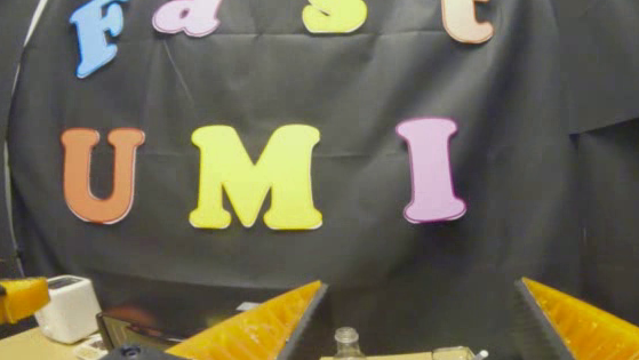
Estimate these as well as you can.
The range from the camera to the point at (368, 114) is 96.1 centimetres.
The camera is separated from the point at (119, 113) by 95.9 centimetres.
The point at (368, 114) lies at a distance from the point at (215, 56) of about 49.4 centimetres.
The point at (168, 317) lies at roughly 89.3 centimetres from the camera.
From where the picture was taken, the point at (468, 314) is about 89.3 centimetres away.
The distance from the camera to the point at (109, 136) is 94.8 centimetres.
